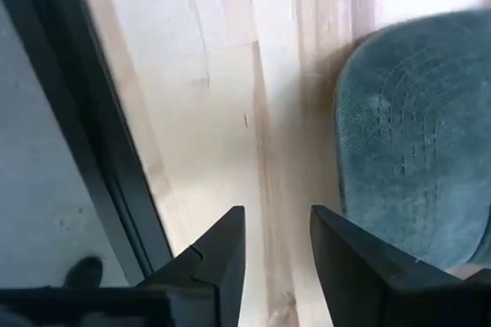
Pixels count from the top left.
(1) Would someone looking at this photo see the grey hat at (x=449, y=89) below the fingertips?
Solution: No.
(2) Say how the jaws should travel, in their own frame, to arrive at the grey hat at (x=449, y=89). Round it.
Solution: Head 0.07 meters to the right, 0.04 meters up and 0.03 meters forward.
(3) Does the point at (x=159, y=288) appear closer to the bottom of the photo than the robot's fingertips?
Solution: Yes.
